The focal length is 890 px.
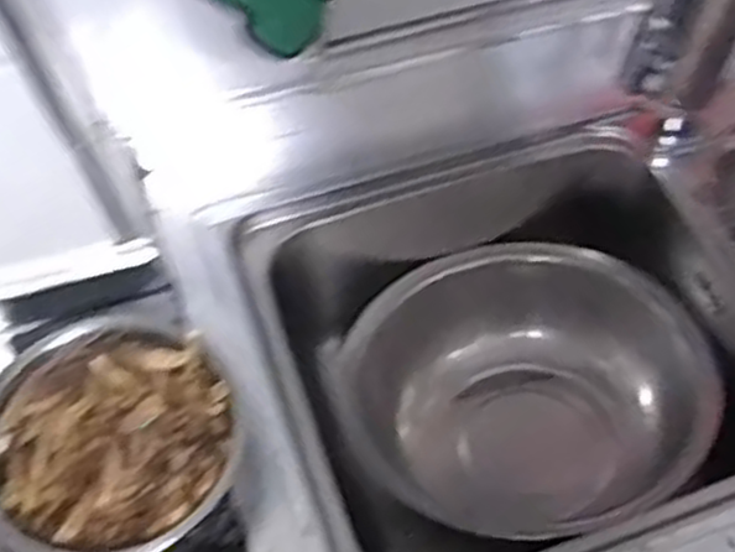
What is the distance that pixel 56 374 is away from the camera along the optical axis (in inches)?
26.52

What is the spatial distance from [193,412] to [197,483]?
0.178 feet

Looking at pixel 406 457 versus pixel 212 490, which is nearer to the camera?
pixel 212 490

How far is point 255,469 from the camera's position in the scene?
2.222ft

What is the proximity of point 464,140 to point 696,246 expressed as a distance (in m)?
0.323

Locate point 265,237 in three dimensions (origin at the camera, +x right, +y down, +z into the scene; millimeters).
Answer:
(-88, -32, 815)

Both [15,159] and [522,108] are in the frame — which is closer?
[15,159]

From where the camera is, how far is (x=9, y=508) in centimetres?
61.5

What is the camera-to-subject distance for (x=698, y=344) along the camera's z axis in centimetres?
79.4

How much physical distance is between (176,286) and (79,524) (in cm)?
21.8

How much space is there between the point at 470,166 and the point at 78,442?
0.411 meters

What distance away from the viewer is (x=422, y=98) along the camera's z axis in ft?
3.338

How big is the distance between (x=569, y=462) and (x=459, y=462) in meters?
0.153

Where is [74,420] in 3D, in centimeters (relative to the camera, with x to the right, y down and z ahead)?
(-20.6, 10.5, 66.0)

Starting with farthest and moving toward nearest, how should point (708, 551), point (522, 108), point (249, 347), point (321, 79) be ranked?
1. point (522, 108)
2. point (321, 79)
3. point (249, 347)
4. point (708, 551)

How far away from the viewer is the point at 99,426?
2.155 ft

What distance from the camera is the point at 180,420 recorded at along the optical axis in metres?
0.652

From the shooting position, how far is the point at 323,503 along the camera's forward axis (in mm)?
665

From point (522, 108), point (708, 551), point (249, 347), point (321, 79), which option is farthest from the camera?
point (522, 108)

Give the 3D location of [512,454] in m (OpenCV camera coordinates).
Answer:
(0.157, 0.193, 0.935)

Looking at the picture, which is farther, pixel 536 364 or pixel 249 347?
pixel 536 364

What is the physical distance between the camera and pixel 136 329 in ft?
2.292

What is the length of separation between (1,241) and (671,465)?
1.858 feet
